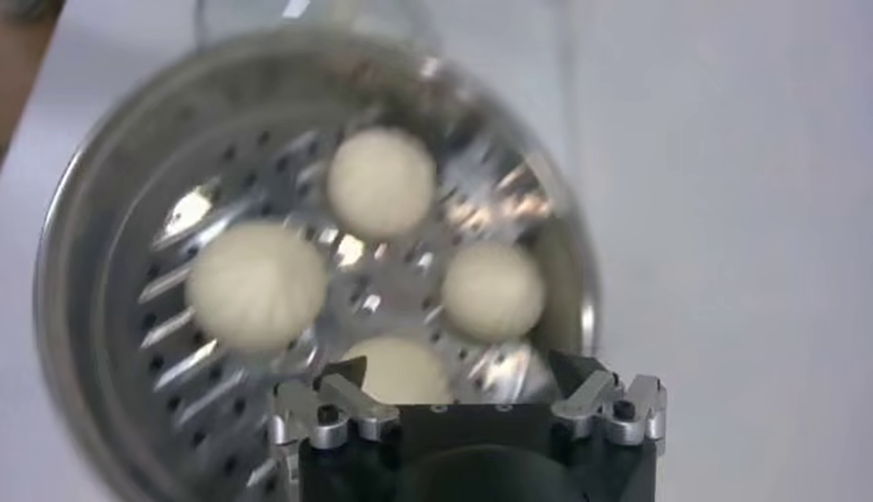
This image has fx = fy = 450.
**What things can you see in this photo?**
I can see four pale round buns in a round metal steamer, a black and silver gripper, a white surface and part of a clear object at the top.

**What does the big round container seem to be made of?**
Shiny metal, like stainless steel

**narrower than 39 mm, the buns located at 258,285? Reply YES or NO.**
NO

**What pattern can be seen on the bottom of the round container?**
It has lots of small dark holes along with shiny, elongated streaks.

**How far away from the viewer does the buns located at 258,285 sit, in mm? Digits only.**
234

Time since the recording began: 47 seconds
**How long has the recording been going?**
The recording has been going for 47 seconds.

